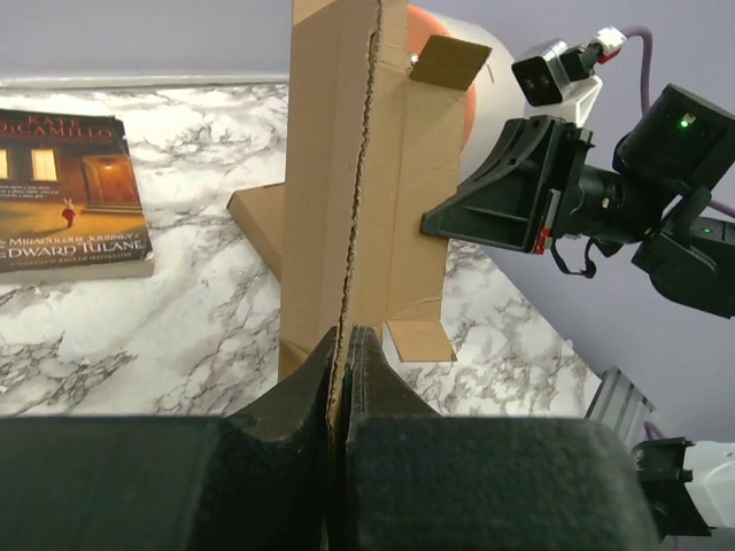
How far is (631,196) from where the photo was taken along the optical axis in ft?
1.17

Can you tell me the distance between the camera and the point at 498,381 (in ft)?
1.96

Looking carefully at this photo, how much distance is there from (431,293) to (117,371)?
0.26 meters

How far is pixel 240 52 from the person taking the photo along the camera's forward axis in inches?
26.90

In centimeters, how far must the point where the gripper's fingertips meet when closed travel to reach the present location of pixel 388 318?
18.6

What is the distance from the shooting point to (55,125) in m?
0.45

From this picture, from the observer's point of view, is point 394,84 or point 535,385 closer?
point 394,84

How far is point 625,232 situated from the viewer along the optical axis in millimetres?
372

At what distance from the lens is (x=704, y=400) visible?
68.7 cm

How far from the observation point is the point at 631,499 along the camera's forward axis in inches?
1.18

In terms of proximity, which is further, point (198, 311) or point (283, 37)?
point (283, 37)

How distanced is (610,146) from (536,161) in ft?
1.32

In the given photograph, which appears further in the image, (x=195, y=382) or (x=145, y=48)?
(x=145, y=48)

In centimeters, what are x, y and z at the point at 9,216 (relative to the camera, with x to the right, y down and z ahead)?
(-31.0, -5.6, 38.1)

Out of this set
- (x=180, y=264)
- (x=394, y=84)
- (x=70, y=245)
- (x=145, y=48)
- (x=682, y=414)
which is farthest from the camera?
(x=682, y=414)

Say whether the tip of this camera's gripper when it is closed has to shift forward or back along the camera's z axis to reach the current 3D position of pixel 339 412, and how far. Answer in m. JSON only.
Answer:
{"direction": "back", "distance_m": 0.063}

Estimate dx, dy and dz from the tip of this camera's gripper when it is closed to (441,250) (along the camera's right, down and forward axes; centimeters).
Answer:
(6.0, -4.2, 19.3)

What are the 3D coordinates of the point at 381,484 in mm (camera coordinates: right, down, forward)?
(1, 14, 30)

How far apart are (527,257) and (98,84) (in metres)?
0.68

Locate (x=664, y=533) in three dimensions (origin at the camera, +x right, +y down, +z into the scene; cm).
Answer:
(27.7, 23.8, 42.1)

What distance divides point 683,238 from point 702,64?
352 millimetres

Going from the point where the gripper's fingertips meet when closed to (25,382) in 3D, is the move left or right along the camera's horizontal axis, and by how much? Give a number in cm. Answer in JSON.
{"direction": "left", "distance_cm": 25.0}

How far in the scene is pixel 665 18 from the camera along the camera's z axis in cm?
55.5

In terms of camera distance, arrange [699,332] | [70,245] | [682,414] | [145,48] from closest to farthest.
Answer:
[70,245]
[145,48]
[699,332]
[682,414]

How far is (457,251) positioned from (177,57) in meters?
0.50

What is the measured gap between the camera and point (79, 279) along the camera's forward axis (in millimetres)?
393

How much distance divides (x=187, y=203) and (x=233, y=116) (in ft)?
0.65
